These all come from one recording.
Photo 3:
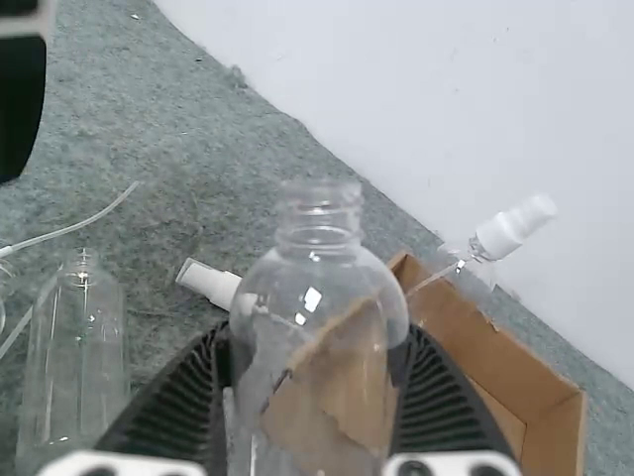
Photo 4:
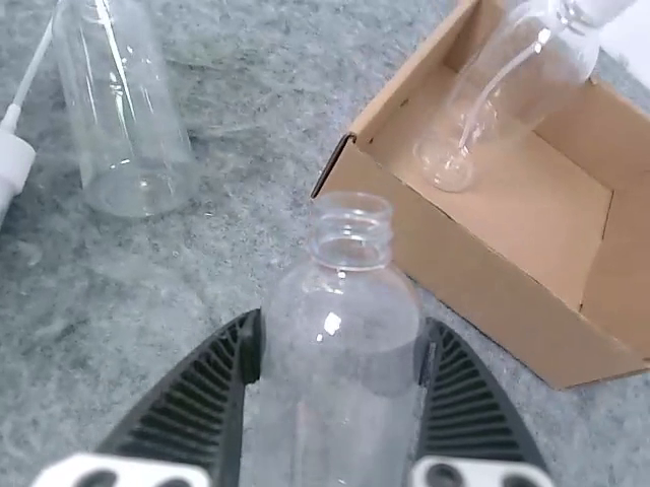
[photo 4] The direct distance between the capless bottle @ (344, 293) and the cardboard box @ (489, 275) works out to 9.1 cm.
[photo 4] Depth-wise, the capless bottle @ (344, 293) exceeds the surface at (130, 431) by 4.0 cm.
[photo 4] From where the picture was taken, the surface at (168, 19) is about 24.8 cm away.
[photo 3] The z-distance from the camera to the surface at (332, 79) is 48.1 cm.
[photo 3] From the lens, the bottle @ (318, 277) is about 11.4 cm away.
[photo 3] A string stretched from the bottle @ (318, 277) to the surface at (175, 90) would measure 40.0 cm.
